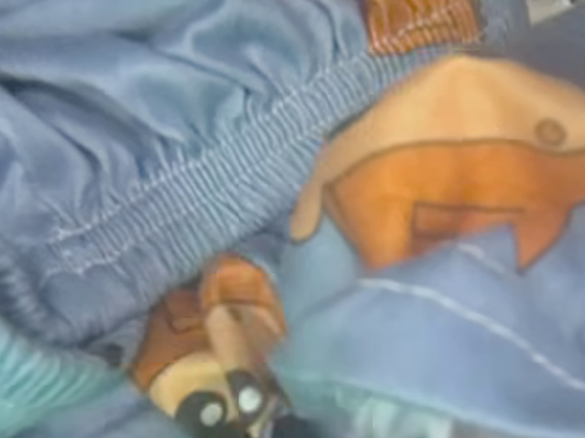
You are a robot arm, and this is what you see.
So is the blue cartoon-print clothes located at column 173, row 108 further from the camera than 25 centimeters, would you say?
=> nope
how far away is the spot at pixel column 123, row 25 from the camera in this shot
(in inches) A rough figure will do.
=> 4 inches
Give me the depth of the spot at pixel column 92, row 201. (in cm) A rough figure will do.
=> 11 centimeters
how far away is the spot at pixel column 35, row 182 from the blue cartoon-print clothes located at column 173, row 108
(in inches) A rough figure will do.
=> 1 inch
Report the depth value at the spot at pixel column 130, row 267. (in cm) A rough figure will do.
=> 11 centimeters
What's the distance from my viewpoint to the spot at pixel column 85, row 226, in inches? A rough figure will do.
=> 4 inches
